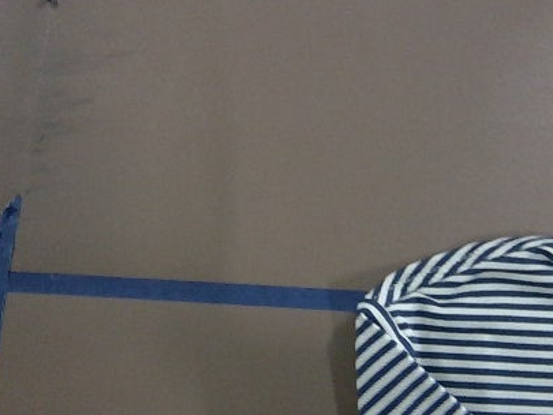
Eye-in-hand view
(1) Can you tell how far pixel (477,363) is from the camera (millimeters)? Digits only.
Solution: 280
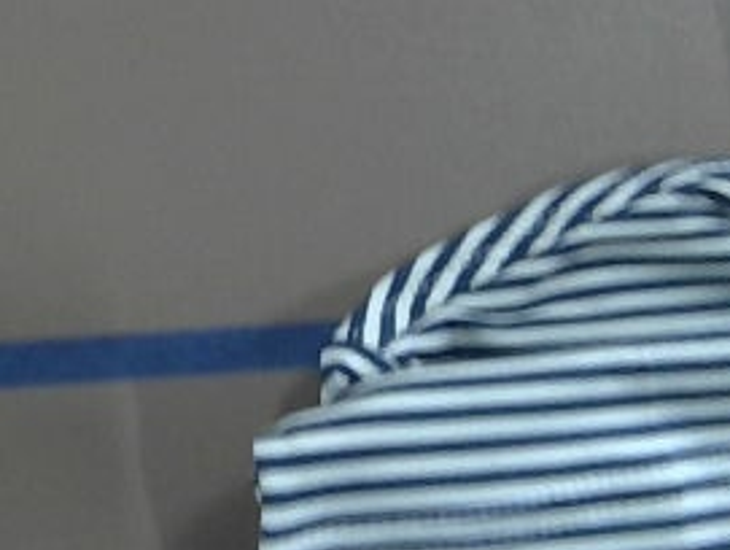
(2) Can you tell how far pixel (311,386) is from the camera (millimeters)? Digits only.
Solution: 270
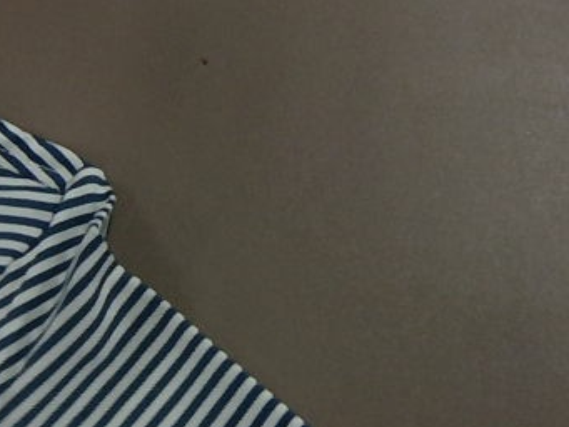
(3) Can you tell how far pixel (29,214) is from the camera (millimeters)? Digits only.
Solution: 269
